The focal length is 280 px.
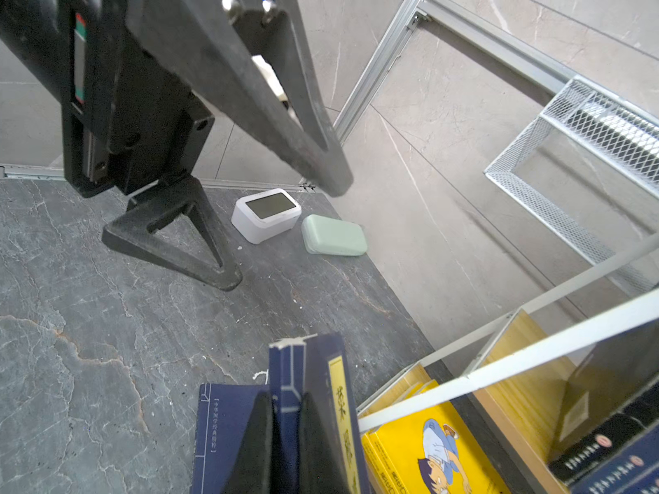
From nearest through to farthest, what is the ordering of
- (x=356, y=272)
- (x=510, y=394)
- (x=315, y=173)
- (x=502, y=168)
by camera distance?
(x=315, y=173) → (x=510, y=394) → (x=502, y=168) → (x=356, y=272)

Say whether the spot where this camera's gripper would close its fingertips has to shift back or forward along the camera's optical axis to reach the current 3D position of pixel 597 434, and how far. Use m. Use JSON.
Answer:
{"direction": "forward", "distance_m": 0.115}

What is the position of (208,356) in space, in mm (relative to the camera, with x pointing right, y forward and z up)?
(-154, 330, -130)

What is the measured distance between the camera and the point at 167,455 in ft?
0.825

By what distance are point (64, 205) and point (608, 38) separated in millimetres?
782

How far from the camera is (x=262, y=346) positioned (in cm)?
38.2

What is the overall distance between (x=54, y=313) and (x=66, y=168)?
251 millimetres

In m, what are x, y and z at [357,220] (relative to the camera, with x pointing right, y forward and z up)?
(0.065, 0.734, 0.064)

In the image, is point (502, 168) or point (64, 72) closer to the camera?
point (64, 72)

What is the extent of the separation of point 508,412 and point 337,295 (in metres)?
0.322

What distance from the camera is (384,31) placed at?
0.611m

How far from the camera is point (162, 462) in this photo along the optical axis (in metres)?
0.247

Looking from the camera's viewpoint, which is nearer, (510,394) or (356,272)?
(510,394)

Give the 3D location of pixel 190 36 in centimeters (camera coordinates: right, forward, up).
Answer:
(-3.6, 6.6, 5.1)

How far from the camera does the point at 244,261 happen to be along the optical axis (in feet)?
1.506

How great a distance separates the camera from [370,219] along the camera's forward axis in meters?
0.710

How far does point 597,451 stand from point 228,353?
33.4 cm

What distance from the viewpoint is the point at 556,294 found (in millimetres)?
379

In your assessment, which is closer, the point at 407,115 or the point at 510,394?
the point at 510,394

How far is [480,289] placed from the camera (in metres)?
0.568

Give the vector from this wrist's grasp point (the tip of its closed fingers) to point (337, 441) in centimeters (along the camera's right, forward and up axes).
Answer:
(1.8, 0.1, -1.0)

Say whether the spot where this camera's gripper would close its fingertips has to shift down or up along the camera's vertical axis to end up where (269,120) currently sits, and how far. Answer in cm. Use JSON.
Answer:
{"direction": "up", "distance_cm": 8.7}

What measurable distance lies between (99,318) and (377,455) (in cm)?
34.9

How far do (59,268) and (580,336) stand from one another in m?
0.489

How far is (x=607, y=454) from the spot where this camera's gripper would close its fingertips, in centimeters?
23.1

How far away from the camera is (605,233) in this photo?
46.7 cm

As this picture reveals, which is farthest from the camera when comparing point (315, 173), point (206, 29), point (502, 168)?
point (502, 168)
